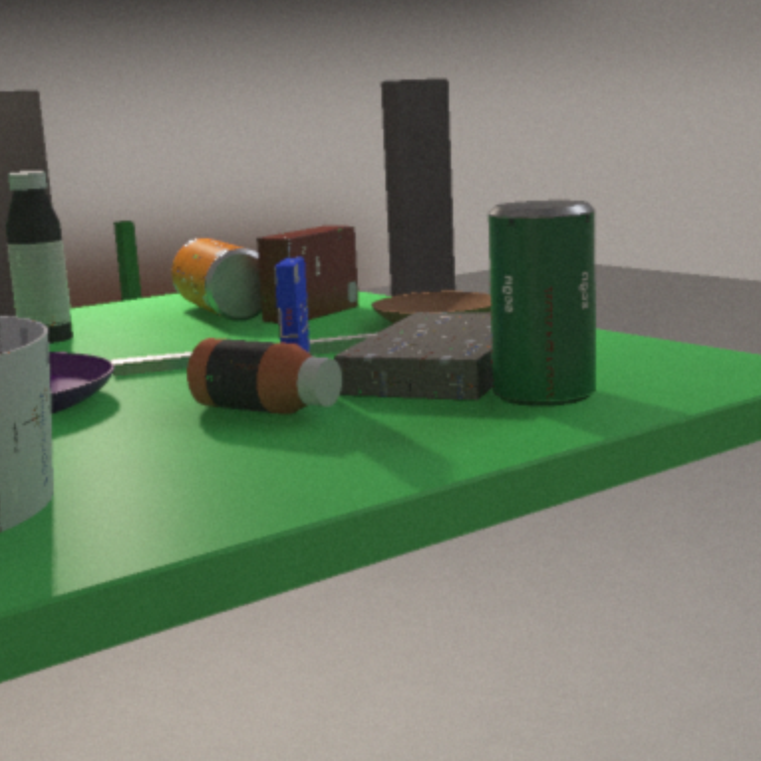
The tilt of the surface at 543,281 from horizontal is 90°.
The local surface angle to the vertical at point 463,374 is 0°.
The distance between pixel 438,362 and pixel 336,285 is 367 mm.
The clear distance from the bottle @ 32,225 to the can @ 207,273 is 116 mm.
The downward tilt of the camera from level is 13°.
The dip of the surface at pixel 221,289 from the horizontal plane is 89°.
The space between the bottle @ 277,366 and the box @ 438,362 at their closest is 29 mm.
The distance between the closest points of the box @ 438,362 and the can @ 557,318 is 5 mm.
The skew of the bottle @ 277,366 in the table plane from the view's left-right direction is 31°.
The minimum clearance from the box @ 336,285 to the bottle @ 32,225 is 167 mm.
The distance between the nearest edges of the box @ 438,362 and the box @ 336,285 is 161 mm.
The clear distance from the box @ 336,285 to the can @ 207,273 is 6 mm.
